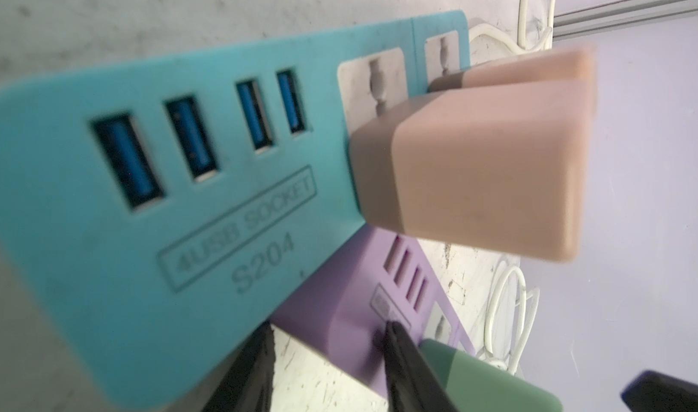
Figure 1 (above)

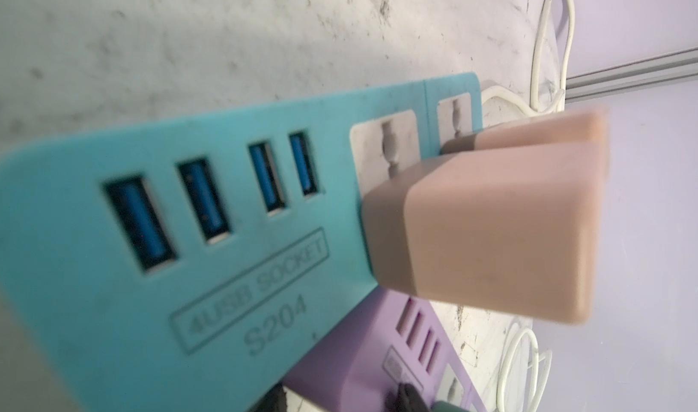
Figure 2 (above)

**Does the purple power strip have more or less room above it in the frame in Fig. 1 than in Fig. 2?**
Less

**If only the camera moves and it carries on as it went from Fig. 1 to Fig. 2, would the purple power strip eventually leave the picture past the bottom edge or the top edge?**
The bottom edge

